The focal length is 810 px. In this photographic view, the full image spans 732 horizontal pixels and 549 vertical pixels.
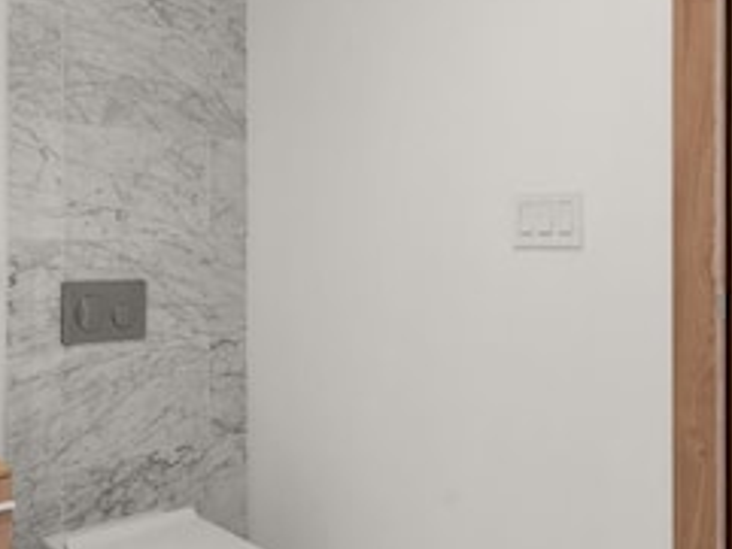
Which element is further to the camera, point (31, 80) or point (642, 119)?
point (31, 80)

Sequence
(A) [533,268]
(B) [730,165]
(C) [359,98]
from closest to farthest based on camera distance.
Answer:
(B) [730,165], (A) [533,268], (C) [359,98]

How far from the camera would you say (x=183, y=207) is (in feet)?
7.85

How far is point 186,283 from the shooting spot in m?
2.41

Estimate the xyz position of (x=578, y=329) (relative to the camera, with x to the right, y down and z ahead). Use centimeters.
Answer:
(43, 11, 174)

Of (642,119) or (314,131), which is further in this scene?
(314,131)

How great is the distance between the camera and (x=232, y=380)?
2.53 metres

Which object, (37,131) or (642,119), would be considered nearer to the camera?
(642,119)

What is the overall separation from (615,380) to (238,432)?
1.29 meters

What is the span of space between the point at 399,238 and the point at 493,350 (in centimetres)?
40

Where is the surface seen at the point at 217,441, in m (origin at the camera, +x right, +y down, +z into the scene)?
(-0.47, 0.52, 2.49)

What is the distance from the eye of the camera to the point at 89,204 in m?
2.17

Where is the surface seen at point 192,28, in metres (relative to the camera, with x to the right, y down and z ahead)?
(-0.53, -0.74, 2.40)

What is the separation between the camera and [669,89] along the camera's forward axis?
158 cm

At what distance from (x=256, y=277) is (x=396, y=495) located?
811mm

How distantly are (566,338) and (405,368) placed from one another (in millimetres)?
490

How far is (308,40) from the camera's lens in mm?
2339

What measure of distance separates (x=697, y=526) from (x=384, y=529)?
34.1 inches

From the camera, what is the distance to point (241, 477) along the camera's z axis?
101 inches

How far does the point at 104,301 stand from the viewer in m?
2.20

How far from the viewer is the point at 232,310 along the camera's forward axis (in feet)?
8.29

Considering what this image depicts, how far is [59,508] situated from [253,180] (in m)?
1.12

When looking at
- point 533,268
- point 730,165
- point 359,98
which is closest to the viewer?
point 730,165
